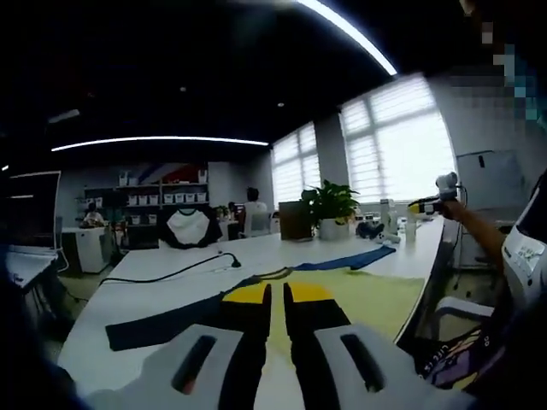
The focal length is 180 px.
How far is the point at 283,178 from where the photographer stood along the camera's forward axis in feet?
14.401

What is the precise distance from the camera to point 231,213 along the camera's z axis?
11.703ft

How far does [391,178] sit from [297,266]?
7.342ft

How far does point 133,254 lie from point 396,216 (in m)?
1.535

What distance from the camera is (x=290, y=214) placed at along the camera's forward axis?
3.864 ft

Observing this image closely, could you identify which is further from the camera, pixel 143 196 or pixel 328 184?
pixel 143 196

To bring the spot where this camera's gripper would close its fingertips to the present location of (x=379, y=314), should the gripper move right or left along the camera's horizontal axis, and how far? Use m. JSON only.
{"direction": "right", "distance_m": 0.194}

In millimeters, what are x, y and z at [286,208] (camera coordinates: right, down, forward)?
(44, 41, 1181)

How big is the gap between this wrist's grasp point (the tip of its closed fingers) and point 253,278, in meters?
0.435

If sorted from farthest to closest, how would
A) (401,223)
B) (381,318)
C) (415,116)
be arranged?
(415,116) > (401,223) > (381,318)

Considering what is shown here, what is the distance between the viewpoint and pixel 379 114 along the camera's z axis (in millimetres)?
2189

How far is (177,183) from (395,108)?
536.6 cm

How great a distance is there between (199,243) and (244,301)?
1080mm

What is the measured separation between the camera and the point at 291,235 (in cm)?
117.4

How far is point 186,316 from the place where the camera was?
11.25 inches

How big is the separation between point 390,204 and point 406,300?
957 millimetres

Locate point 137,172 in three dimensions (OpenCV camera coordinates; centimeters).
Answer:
(-422.5, -87.6, 402.9)

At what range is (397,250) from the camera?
62.4 cm

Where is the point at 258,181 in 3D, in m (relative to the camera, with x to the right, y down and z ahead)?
(-0.650, -0.639, 5.409)

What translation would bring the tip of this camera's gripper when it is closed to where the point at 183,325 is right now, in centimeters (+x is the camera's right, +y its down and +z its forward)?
(-18.6, 18.9, 12.8)

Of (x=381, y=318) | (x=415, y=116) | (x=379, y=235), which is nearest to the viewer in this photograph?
(x=381, y=318)

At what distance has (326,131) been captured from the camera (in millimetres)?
3079

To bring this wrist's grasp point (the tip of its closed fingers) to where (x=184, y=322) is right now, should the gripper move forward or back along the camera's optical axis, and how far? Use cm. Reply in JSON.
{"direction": "forward", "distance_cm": 13.6}

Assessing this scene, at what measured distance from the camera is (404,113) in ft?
6.011

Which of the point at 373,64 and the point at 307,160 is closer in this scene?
the point at 373,64

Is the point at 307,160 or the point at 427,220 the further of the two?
the point at 307,160

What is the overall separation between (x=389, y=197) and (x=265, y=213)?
6.525ft
